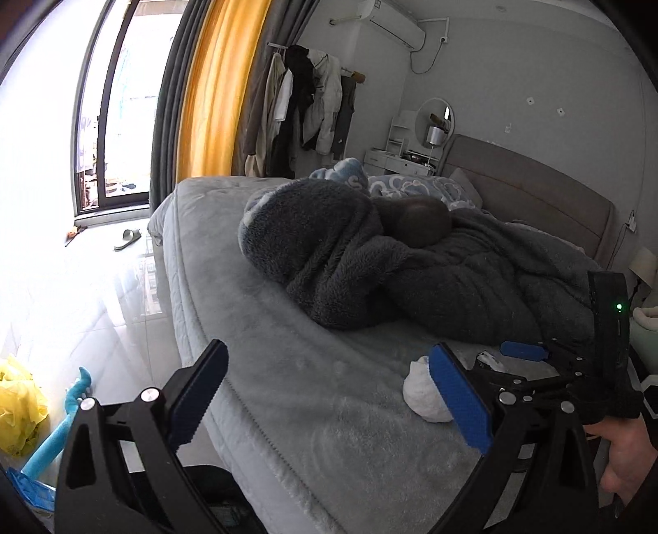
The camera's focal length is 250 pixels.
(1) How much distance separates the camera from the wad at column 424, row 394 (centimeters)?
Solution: 21.9
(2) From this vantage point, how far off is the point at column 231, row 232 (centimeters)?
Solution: 51.2
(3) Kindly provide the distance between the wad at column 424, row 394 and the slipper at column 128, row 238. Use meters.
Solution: 1.677
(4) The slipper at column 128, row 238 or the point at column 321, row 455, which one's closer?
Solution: point at column 321, row 455
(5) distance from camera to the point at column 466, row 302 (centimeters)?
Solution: 33.5
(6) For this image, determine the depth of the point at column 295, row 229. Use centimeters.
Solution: 32.1
